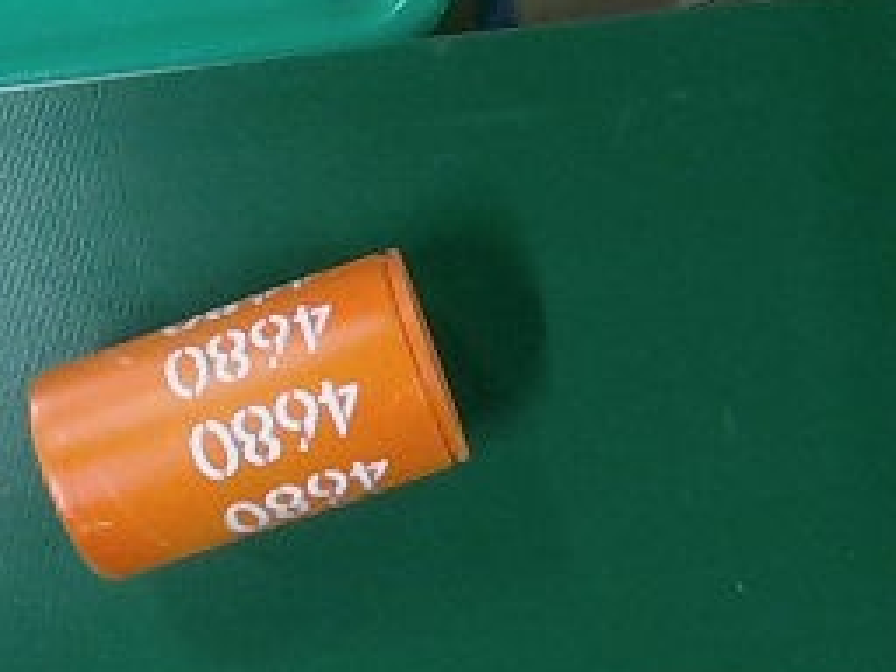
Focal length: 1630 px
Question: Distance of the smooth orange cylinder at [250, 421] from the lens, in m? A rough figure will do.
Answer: I'd say 0.32m.

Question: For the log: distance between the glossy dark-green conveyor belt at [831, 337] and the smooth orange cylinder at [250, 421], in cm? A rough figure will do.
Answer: Straight line: 13cm.

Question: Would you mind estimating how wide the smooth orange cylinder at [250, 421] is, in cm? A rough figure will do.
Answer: Probably around 4cm.

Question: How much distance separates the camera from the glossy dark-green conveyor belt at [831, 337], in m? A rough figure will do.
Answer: The depth is 0.35m.

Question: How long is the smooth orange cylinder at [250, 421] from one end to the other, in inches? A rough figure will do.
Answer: It's 3in long.

